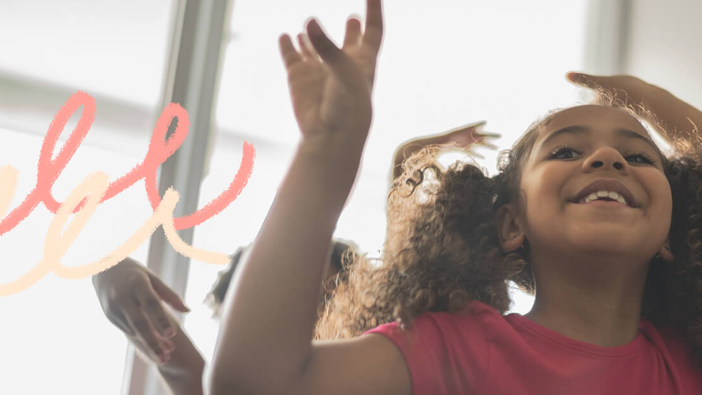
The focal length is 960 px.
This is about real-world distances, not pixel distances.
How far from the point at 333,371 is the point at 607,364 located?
0.27m

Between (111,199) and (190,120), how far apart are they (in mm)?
293

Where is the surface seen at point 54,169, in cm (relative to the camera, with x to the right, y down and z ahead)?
(-65, -6, 218)

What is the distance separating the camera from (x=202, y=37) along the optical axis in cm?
243

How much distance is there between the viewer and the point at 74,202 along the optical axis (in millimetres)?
2204

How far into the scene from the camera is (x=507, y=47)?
2.77 meters

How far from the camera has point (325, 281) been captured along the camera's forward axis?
1.24 m

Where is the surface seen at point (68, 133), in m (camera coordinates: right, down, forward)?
(-0.64, -0.14, 2.25)

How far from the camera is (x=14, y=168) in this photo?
2.14 m

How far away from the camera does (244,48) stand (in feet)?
8.11

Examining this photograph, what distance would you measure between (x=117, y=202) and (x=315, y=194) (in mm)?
1701

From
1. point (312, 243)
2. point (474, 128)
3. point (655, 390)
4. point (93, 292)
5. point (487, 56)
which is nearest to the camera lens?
point (312, 243)

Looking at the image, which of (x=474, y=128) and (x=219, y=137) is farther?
(x=219, y=137)

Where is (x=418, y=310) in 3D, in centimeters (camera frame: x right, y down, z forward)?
(5, 9, 77)

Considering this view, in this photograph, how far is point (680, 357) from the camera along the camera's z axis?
84 centimetres

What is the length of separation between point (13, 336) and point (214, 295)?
0.68 meters

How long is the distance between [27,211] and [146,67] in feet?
1.55

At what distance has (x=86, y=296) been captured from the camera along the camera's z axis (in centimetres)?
220

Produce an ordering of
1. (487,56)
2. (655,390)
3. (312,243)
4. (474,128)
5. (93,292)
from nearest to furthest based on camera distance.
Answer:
(312,243) → (655,390) → (474,128) → (93,292) → (487,56)

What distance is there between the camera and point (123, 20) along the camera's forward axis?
240 cm

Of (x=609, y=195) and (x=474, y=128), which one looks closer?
(x=609, y=195)

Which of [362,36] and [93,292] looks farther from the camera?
[93,292]

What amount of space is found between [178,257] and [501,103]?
102cm
